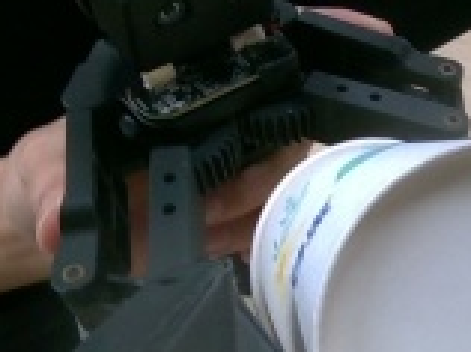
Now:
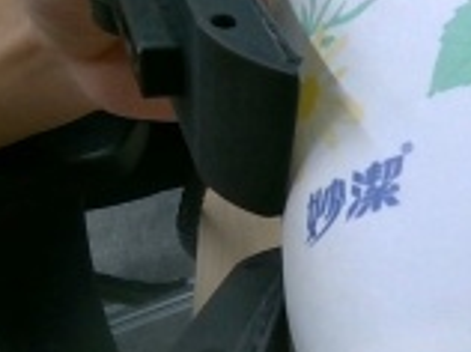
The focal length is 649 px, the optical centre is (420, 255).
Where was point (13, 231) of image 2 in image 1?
out of view
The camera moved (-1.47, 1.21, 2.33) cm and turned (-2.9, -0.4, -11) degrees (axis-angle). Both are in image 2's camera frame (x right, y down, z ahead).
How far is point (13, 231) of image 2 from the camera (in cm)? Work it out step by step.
Same point in image 1: out of view, so can't triangulate
Depth ≈ 35.4 cm
